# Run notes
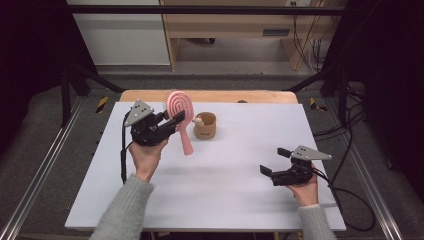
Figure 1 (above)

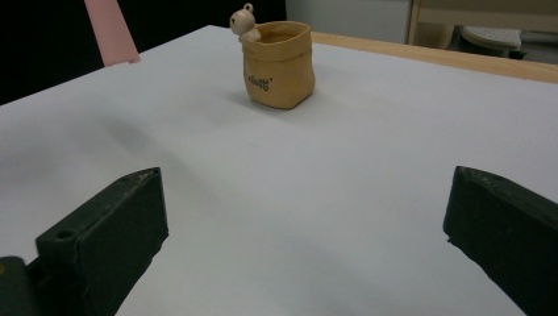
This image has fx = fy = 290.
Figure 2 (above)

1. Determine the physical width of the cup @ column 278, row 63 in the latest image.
2.9 inches
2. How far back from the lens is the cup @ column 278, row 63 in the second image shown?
11.5 inches
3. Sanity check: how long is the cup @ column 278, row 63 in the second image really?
4.1 inches
